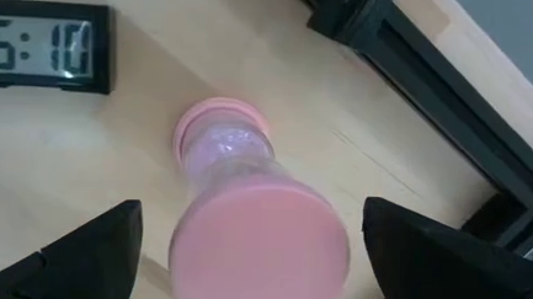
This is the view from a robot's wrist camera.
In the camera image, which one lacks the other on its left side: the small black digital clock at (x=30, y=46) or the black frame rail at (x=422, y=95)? the small black digital clock
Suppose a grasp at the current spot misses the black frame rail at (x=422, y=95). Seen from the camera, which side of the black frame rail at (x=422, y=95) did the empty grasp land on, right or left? left
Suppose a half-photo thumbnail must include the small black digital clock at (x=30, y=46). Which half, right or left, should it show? left
